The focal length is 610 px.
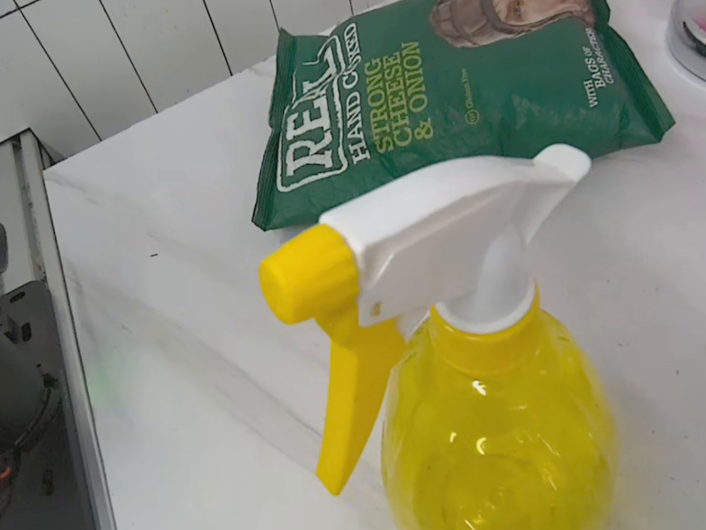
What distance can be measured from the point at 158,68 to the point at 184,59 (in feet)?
0.083

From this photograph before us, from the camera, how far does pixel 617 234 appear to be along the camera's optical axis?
0.350 meters

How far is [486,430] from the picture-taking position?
0.179 m

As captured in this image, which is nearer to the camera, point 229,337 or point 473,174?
point 473,174

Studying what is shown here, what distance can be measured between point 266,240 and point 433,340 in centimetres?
25.8

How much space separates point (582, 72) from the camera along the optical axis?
367 mm

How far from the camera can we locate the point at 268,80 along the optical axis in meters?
0.548

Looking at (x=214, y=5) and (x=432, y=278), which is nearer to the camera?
(x=432, y=278)

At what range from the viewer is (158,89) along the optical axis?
2.006 feet

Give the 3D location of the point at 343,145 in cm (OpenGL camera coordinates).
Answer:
(-0.6, 7.3, -40.5)

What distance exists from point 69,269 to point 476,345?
364 mm

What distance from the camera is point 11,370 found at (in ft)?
1.068

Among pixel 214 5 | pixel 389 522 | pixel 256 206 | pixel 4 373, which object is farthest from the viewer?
pixel 214 5

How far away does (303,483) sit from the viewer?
29.4 centimetres

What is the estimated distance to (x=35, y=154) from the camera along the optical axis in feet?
1.812

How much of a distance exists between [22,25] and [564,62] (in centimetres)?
44.0

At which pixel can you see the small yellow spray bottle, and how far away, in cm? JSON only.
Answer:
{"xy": [497, 452], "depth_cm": 18.3}

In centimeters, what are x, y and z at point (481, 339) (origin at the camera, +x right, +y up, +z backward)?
(3.5, -1.9, -16.1)
